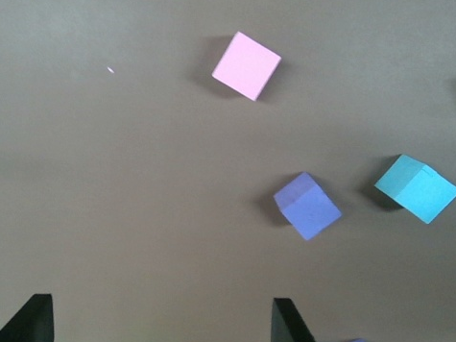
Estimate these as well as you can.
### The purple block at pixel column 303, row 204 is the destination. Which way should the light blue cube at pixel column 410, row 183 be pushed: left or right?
left

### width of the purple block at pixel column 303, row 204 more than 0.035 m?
yes

